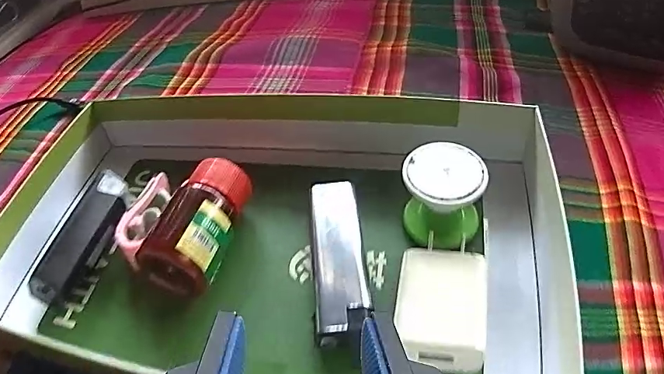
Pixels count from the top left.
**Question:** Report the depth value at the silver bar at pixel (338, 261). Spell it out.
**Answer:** Seven inches

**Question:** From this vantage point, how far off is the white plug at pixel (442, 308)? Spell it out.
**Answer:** Six inches

